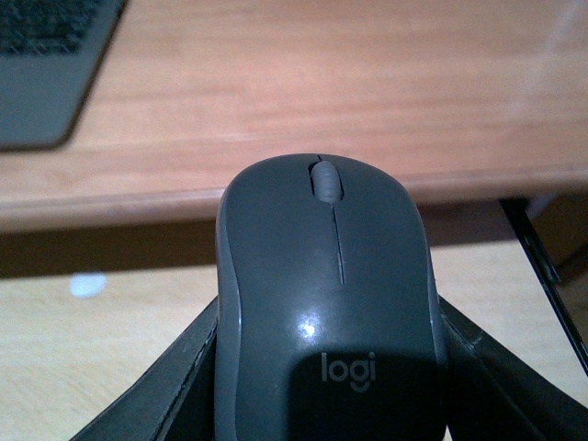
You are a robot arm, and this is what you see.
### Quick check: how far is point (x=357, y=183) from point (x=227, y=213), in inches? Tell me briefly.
Around 1.4 inches, point to point.

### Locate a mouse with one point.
(x=331, y=304)

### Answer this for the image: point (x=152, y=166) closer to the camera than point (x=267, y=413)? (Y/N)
N

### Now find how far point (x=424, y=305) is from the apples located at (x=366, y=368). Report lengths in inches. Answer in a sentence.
I don't see the apples anywhere in the frame.

